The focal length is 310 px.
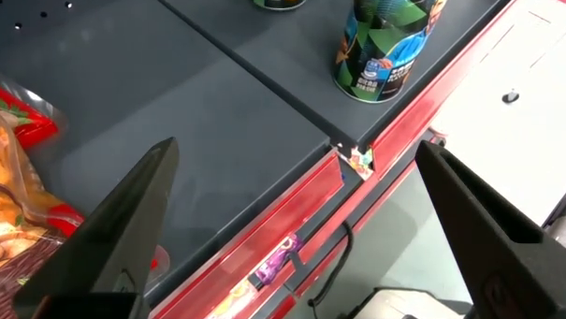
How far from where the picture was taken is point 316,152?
0.821 ft

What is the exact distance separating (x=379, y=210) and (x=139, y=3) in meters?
1.06

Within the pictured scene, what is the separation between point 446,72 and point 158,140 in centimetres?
28.2

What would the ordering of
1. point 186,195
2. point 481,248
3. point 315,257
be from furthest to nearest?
1. point 315,257
2. point 186,195
3. point 481,248

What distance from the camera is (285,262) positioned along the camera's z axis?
60.4cm

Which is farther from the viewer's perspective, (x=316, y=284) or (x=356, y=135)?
(x=316, y=284)

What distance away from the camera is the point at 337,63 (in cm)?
28.5

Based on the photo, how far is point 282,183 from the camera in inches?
9.20

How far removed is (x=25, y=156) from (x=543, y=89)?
1969 millimetres

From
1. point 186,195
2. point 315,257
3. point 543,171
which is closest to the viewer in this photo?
point 186,195

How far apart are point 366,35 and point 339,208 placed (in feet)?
1.58

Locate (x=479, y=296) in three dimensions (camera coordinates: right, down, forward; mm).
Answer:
(58, 40, 91)

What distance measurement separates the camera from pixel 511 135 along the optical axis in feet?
4.66

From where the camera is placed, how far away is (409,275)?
1.08 m

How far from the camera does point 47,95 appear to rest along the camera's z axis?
0.27 m

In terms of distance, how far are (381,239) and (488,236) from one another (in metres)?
1.12

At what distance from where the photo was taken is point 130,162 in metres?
0.24

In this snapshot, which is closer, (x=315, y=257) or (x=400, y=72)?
(x=400, y=72)

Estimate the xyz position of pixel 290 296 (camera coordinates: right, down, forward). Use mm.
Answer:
(23, 421, 939)

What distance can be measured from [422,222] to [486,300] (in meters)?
1.22

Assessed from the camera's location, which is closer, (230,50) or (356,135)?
(356,135)

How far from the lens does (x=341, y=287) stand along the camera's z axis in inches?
40.70

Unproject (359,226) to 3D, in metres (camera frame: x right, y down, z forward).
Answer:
(0.278, 0.246, 1.118)
